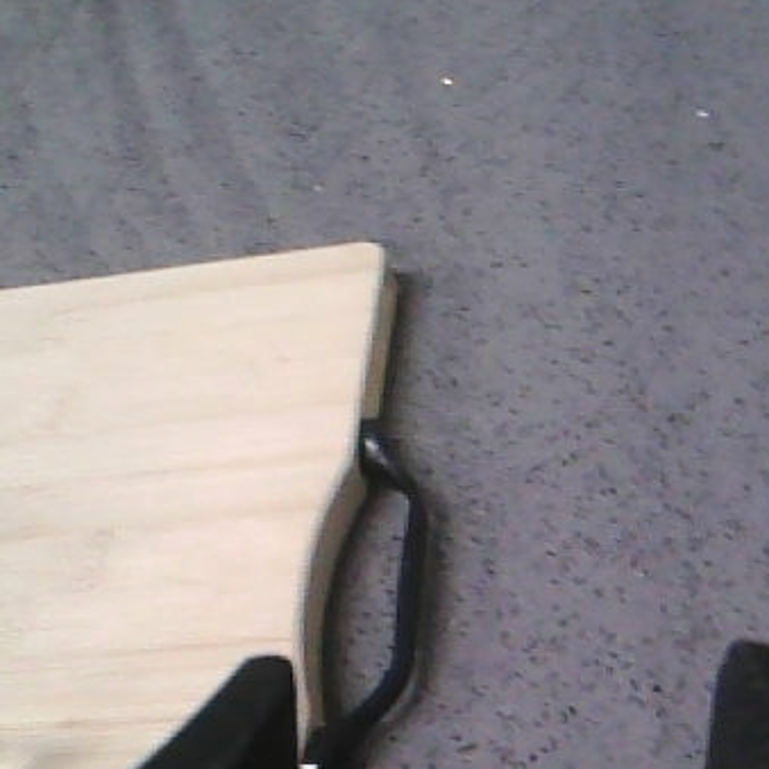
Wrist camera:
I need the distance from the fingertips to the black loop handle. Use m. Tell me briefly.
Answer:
That's about 0.150 m.
